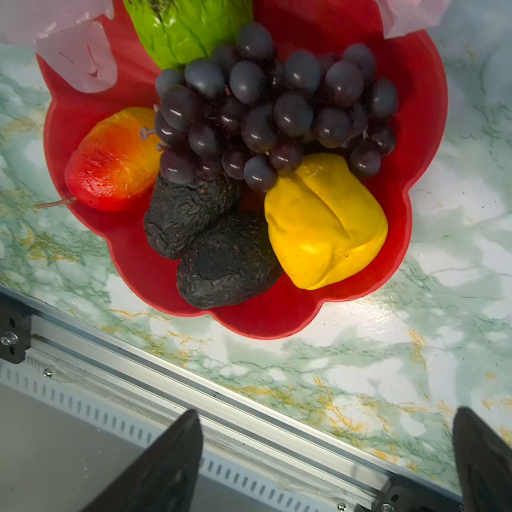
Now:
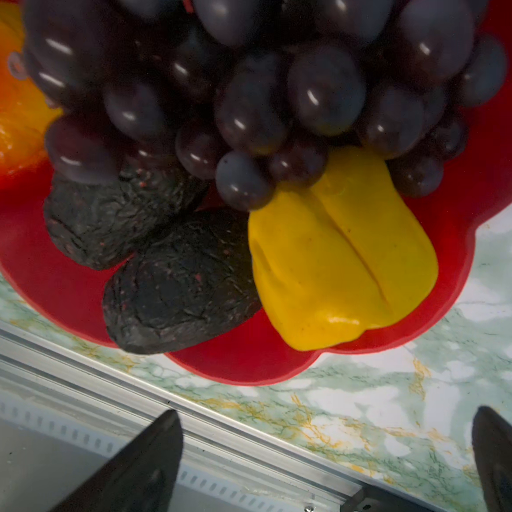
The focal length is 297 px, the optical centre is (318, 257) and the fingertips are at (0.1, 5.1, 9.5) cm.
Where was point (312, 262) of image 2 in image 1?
[299, 212]
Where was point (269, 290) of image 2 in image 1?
[277, 236]
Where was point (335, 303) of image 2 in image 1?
[311, 234]
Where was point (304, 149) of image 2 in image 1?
[288, 148]
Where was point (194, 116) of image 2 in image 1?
[231, 144]
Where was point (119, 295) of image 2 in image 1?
[188, 262]
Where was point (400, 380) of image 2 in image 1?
[402, 351]
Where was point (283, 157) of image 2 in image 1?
[278, 154]
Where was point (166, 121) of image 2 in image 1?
[217, 146]
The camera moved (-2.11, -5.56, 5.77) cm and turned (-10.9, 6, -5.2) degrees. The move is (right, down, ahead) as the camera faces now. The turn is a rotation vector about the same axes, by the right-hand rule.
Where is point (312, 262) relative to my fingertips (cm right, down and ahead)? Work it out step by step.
Match in image 1: (299, 212)
Lens distortion: small
Corrected for the turn = (299, 212) rotated by (10.9, -6, 5.2) degrees = (273, 148)
Disparity in y = 148 - 262 = -114 px
Pixels from centre = 148 - 257 = -109 px
Depth = (focal length · move down - pixels from centre · move ahead) / disparity = (297 · (-5.56) - (-109) · 5.77) / (-114) = (-1651.32 - (-628.93)) / (-114) = -1022.39 / (-114) = 9.0 cm
Right of the camera = (x - centre x) · depth / focal length = (312 - 318) · 9.0 / 297 = -0.2 cm
Down from the camera = (y - centre y) · depth / focal length = (262 - 257) · 9.0 / 297 = 0.2 cm
Offset = (right, down, depth) - fingertips = (-0.2, 0.2, 9.0) - (0.1, 5.1, 9.5) = (-0.3, -4.9, -0.5) cm
Would the fingertips close on that exact spot? no
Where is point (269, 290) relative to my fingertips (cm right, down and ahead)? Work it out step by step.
Match in image 1: (277, 236)
Lens distortion: small
Corrected for the turn = (277, 236) rotated by (10.9, -6, 5.2) degrees = (248, 171)
Disparity in y = 171 - 290 = -119 px
Pixels from centre = 171 - 257 = -86 px
Depth = (focal length · move down - pixels from centre · move ahead) / disparity = (297 · (-5.56) - (-86) · 5.77) / (-119) = (-1651.32 - (-496.22)) / (-119) = -1155.1 / (-119) = 9.7 cm
Right of the camera = (x - centre x) · depth / focal length = (269 - 318) · 9.7 / 297 = -1.6 cm
Down from the camera = (y - centre y) · depth / focal length = (290 - 257) · 9.7 / 297 = 1.1 cm
Offset = (right, down, depth) - fingertips = (-1.6, 1.1, 9.7) - (0.1, 5.1, 9.5) = (-1.7, -4.0, 0.2) cm
Would the fingertips close on that exact spot? no
